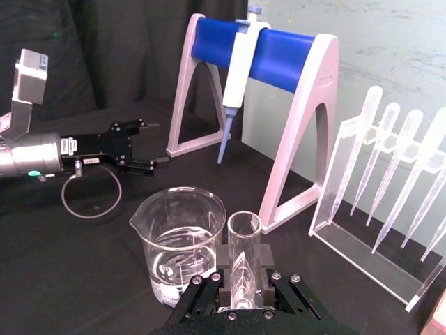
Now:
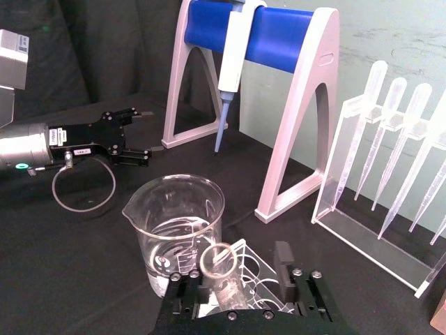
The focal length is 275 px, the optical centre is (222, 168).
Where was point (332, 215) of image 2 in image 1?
[328, 228]
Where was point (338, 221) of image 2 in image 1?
[334, 234]
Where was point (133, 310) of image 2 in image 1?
[136, 315]
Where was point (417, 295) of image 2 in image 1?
[407, 309]
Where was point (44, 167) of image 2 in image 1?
[54, 174]
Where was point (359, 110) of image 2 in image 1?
[355, 131]
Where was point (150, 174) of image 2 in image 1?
[154, 182]
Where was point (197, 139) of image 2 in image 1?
[201, 149]
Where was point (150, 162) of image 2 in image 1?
[155, 172]
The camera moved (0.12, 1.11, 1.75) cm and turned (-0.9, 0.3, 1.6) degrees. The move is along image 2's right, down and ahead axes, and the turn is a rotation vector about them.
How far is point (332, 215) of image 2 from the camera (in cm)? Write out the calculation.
Same point in image 1: (328, 228)
Lens distortion: small
With the camera's turn undone = (328, 228) rotated by (0.9, -0.3, -1.6) degrees = (328, 220)
Disparity in y = 220 - 215 = 5 px, too small to triangulate
Depth by eye: about 41.0 cm
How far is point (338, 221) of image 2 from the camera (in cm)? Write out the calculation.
Same point in image 1: (334, 234)
Lens distortion: small
With the camera's turn undone = (334, 234) rotated by (0.9, -0.3, -1.6) degrees = (334, 226)
Disparity in y = 226 - 221 = 5 px, too small to triangulate
Depth by eye: about 40.2 cm
